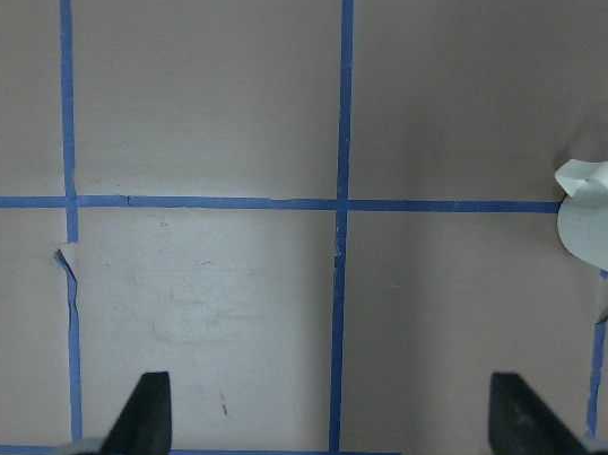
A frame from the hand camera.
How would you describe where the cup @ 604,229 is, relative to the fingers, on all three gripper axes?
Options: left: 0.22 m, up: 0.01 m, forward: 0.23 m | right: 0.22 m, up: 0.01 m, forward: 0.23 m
right: 0.22 m, up: 0.01 m, forward: 0.23 m
